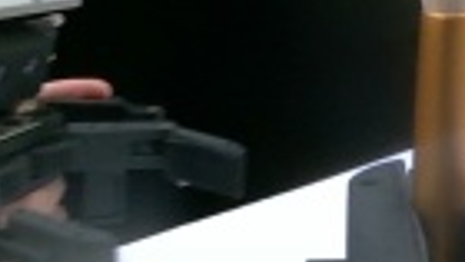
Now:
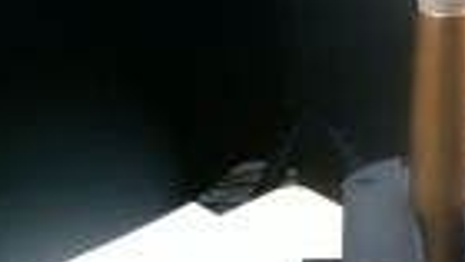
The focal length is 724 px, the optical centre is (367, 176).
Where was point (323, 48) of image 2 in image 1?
out of view
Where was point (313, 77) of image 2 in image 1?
out of view
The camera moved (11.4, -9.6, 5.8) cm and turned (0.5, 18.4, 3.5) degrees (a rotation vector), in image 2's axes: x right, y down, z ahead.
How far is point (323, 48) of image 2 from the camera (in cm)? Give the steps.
Match in image 1: out of view, so can't triangulate
Depth by eye ≈ 142.2 cm
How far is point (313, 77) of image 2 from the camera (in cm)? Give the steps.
Match in image 1: out of view, so can't triangulate
Depth by eye ≈ 147.0 cm
